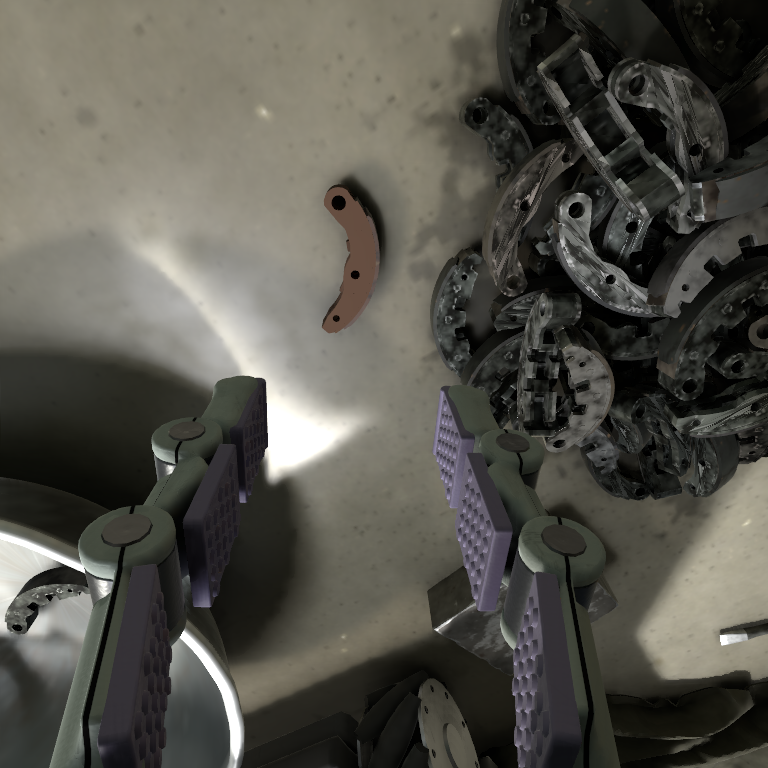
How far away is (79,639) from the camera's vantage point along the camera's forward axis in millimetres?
454

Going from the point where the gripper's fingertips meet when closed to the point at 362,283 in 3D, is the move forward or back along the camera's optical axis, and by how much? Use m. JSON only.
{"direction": "forward", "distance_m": 0.174}

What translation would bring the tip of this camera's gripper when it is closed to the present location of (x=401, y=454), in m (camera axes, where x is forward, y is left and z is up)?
(0.248, -0.021, -0.035)

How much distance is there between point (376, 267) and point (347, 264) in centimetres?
1.7

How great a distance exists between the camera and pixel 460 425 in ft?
0.430

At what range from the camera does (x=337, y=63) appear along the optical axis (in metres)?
0.276

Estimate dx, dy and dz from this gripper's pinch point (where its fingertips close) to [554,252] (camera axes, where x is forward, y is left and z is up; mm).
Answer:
(149, -101, 88)

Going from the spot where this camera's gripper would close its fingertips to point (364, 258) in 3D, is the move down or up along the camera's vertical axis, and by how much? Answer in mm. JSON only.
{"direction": "up", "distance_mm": 89}

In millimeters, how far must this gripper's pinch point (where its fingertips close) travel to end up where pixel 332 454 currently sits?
249

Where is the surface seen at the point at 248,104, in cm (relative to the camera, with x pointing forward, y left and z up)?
(28.3, 7.2, 14.9)

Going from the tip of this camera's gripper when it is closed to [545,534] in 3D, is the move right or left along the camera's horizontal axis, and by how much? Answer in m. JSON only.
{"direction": "right", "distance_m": 0.037}

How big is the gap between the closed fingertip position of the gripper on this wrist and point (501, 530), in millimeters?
52

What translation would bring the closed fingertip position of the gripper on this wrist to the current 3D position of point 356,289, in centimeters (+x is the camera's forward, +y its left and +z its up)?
(17.5, 0.8, 7.3)

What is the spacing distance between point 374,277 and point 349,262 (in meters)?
0.017

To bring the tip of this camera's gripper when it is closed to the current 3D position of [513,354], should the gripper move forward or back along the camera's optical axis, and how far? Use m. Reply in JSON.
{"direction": "forward", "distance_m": 0.176}

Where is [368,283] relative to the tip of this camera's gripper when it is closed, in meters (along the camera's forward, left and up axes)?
(0.174, 0.001, 0.076)

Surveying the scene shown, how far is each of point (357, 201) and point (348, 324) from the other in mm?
72

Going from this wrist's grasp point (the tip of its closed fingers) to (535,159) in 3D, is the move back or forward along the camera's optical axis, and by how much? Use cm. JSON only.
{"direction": "forward", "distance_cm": 13.1}

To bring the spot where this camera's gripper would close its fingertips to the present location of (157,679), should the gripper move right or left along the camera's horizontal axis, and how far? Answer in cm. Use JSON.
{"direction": "left", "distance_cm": 2.6}

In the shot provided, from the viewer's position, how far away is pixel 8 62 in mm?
270
